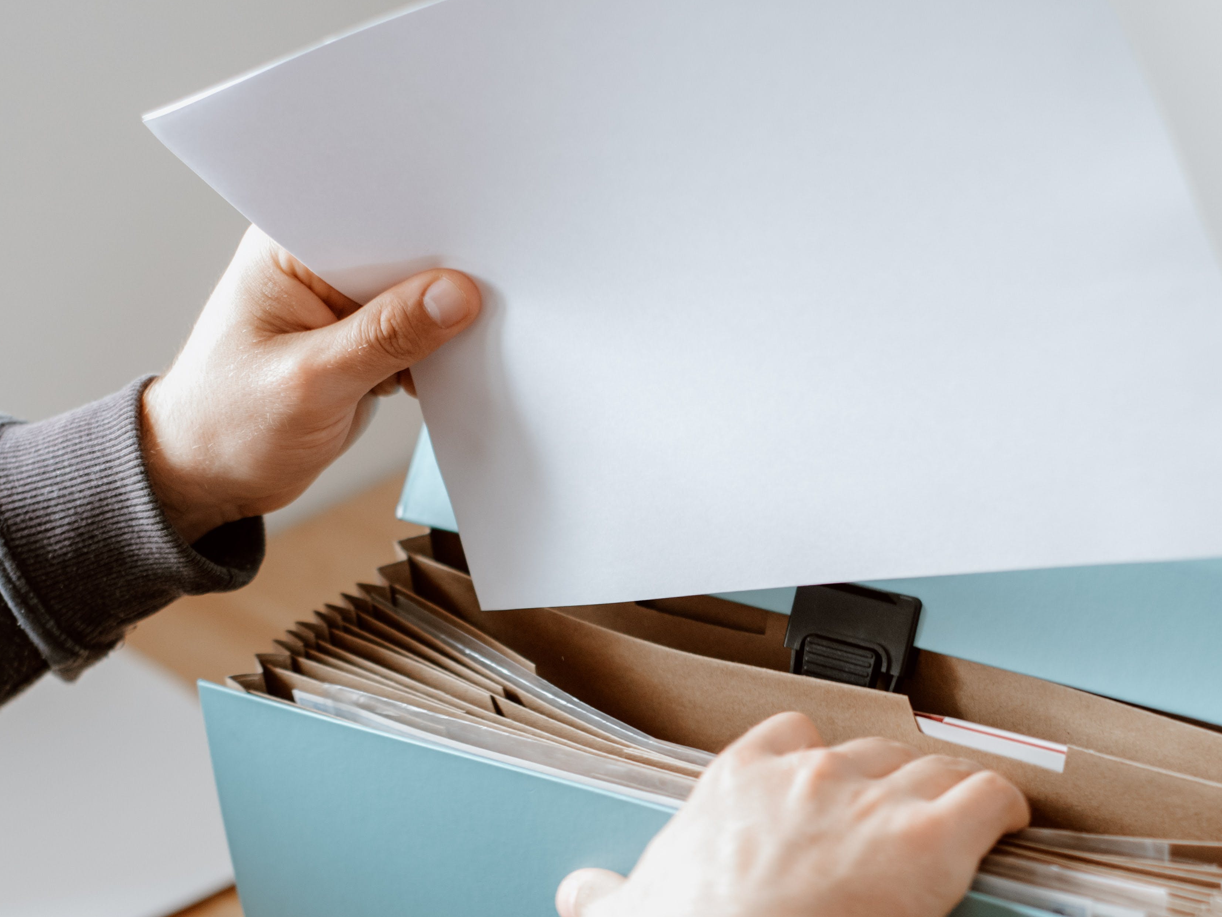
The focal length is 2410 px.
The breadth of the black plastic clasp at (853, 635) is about 40 mm.
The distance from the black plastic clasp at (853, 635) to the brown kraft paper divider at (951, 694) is 37 mm.
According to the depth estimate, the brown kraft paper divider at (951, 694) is 772 mm from the camera.
